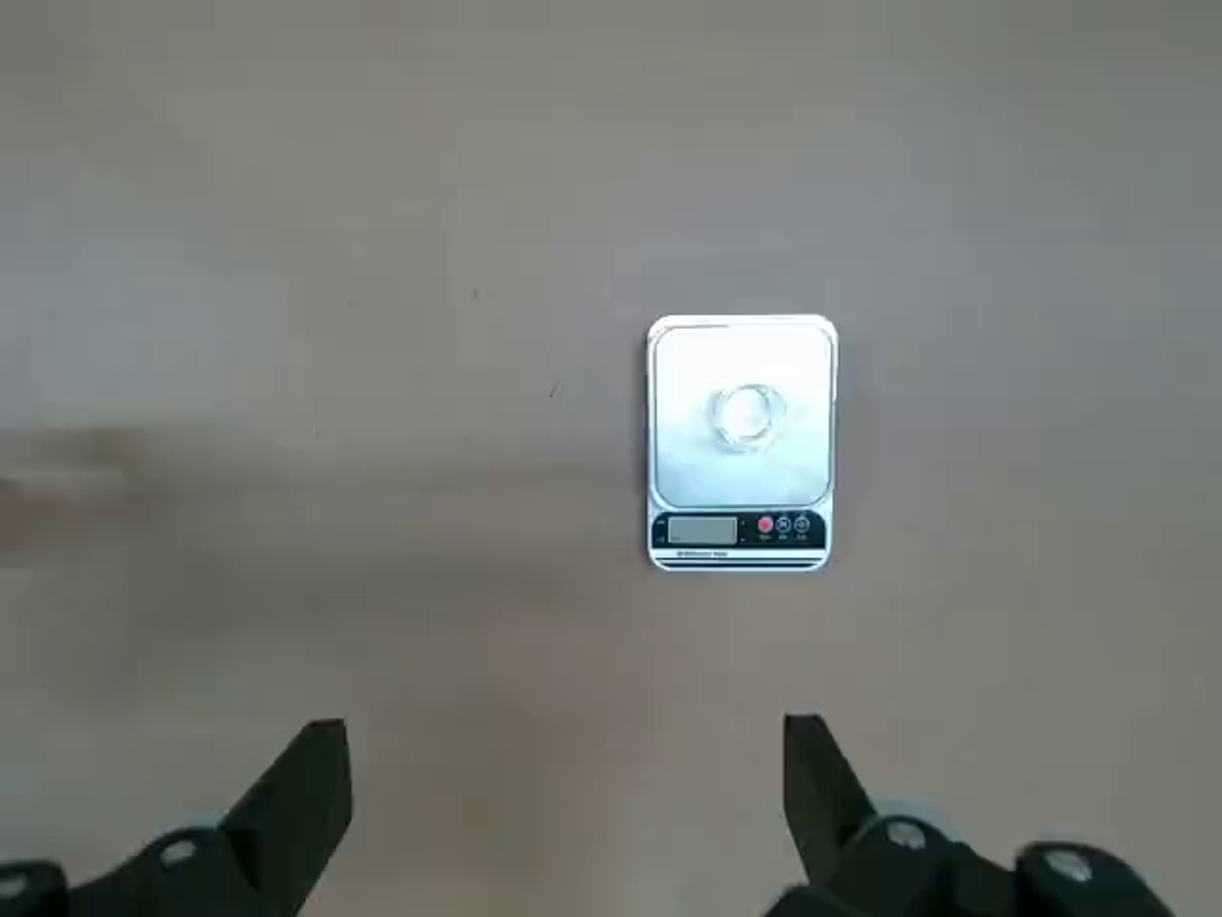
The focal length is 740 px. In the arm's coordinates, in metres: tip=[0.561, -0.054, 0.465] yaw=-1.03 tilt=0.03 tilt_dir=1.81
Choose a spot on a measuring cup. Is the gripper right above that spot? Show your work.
Measuring cup: at (747, 409)
Going straight down, the gripper lands at: (623, 470)
Gap right in the picture ≈ 0.095 m
Gap up in the picture ≈ 0.050 m
Picture right, in the arm's axes = (cos(yaw), sin(yaw)) = (cos(-1.03), sin(-1.03)) = (0.515, -0.857)
Picture up, in the arm's axes = (-sin(yaw), cos(yaw)) = (0.857, 0.515)
Move = gap right × picture right + gap up × picture up = 0.095 × (0.515, -0.857) + 0.050 × (0.857, 0.515) = (0.092, -0.056) m
Goal = tip + move = (0.561, -0.054) + (0.092, -0.056) = (0.653, -0.110) m
Length of the move = √(0.092² + (-0.056)²) = 0.108 m
Lined up (within 0.02 m)? 0.108 ≥ 0.02, so no
